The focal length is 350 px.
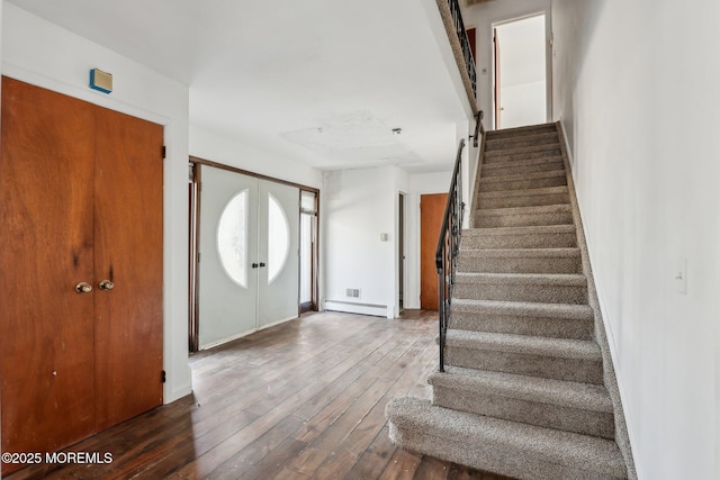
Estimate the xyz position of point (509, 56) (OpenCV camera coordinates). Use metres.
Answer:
(2.91, -3.58, 6.86)

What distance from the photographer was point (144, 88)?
251 centimetres

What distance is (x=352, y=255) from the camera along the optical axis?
6.05 metres

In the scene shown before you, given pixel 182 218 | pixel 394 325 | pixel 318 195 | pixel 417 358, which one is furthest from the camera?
pixel 318 195

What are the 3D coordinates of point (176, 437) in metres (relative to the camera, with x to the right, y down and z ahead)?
(-1.16, 1.25, 2.21)

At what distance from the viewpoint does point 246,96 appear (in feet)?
9.94

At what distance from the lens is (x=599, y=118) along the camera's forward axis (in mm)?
2361

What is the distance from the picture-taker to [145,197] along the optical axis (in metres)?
2.53

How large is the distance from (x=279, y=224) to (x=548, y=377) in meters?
4.02

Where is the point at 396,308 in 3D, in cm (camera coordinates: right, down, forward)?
(59, 111, 570)

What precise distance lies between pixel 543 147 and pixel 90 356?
492 centimetres

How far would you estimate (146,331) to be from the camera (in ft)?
8.32

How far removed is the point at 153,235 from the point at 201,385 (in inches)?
53.0

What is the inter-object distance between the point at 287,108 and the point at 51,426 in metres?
2.87

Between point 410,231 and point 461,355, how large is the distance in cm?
416

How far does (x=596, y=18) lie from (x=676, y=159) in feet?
6.44

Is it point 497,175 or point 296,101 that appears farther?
point 497,175

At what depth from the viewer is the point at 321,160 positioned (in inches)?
212

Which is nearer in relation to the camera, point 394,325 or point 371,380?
point 371,380

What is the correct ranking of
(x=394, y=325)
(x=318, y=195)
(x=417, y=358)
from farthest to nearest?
(x=318, y=195) → (x=394, y=325) → (x=417, y=358)

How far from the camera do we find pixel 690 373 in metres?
1.08

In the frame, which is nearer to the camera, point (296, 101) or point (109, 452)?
point (109, 452)

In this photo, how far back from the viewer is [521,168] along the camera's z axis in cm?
425
